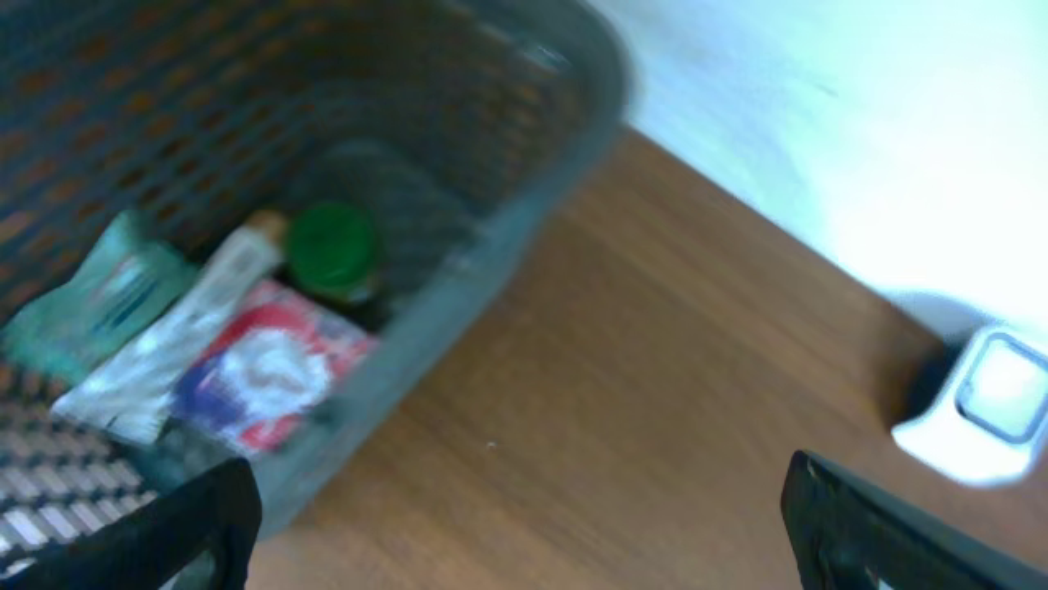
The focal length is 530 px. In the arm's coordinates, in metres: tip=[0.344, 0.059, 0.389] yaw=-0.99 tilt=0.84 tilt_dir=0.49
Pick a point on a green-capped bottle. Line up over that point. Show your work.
Green-capped bottle: pixel (331, 246)
Going straight down, the gripper lands at: (472, 504)
Offset right in the picture ≈ -0.123 m
Offset up in the picture ≈ 0.187 m
Picture right, in the arm's axes = (cos(yaw), sin(yaw)) = (cos(-0.99), sin(-0.99)) = (0.549, -0.836)
Picture up, in the arm's axes = (-sin(yaw), cos(yaw)) = (0.836, 0.549)
Move = offset right * picture right + offset up * picture up = -0.123 * (0.549, -0.836) + 0.187 * (0.836, 0.549) = (0.089, 0.205) m
New position = tip + move = (0.344, 0.059) + (0.089, 0.205) = (0.433, 0.264) m
Distance to move = sqrt(0.089^2 + 0.205^2) = 0.223 m
Lined up to begin with (within 0.02 m)? 0.223 >= 0.02, so no
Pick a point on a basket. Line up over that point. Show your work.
Basket: pixel (493, 246)
Going straight down, the gripper lands at: (472, 504)
Offset right in the picture ≈ -0.001 m
Offset up in the picture ≈ 0.110 m
Picture right, in the arm's axes = (cos(yaw), sin(yaw)) = (cos(-0.99), sin(-0.99)) = (0.549, -0.836)
Picture up, in the arm's axes = (-sin(yaw), cos(yaw)) = (0.836, 0.549)
Move = offset right * picture right + offset up * picture up = -0.001 * (0.549, -0.836) + 0.110 * (0.836, 0.549) = (0.091, 0.061) m
New position = tip + move = (0.344, 0.059) + (0.091, 0.061) = (0.435, 0.120) m
Distance to move = sqrt(0.091^2 + 0.061^2) = 0.110 m
Lined up to begin with (within 0.02 m)? 0.110 >= 0.02, so no
